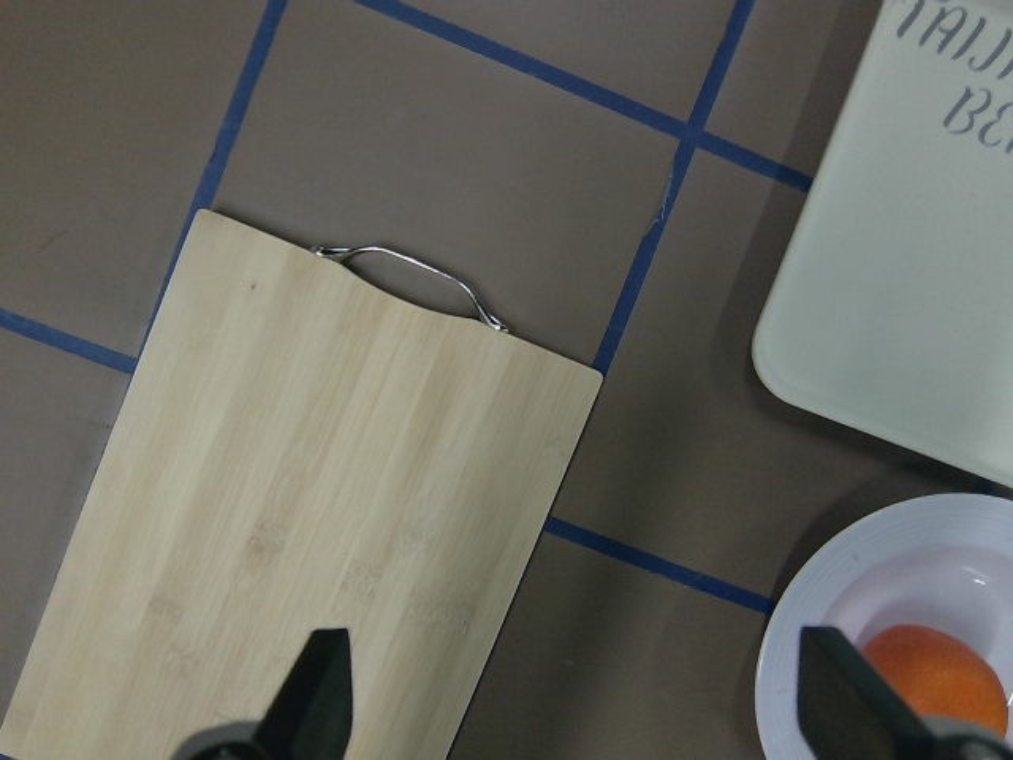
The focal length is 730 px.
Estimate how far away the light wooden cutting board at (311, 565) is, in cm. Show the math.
True size ≈ 24.2 cm
Opposite edges: (95, 478), (493, 639)
Size in pixels = √((493 − 95)² + (639 − 478)²) = 429 px
Depth = focal length × true size ÷ size in pixels = 730 × 24.2 ÷ 429 = 41.2 cm
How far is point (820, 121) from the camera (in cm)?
42.0
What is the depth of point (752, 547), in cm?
43.4
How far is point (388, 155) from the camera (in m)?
0.412
